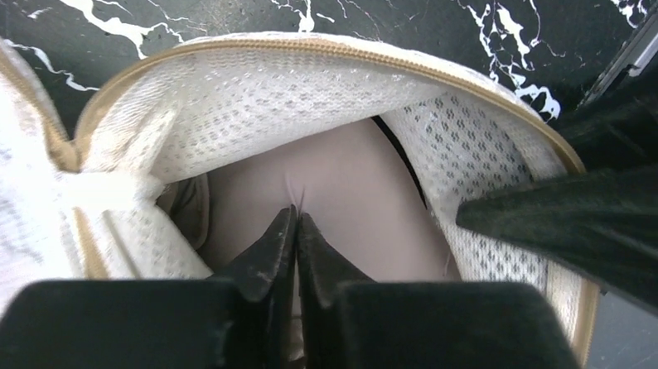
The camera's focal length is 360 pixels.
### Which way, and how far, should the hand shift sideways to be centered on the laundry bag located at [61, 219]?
0.079 m to the left or so.

